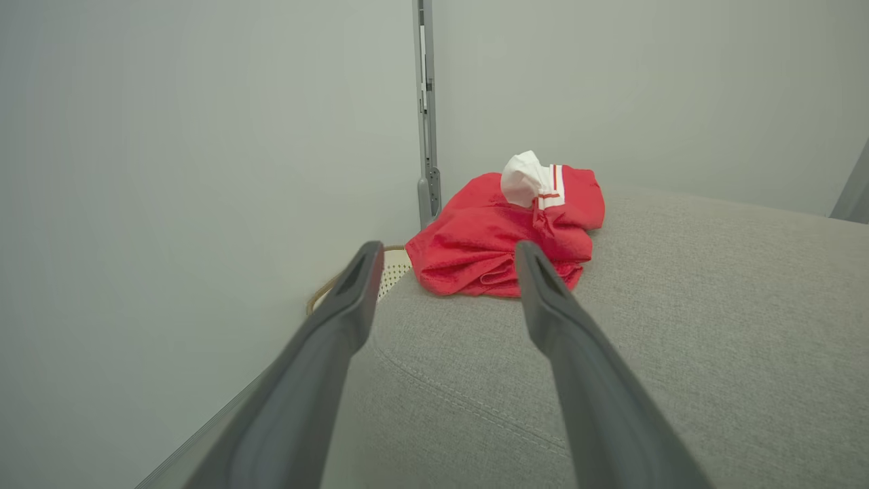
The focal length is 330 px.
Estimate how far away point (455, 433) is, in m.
0.258
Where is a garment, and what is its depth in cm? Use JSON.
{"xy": [502, 233], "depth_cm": 34.4}
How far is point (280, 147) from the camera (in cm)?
54.1
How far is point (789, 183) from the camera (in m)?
0.656
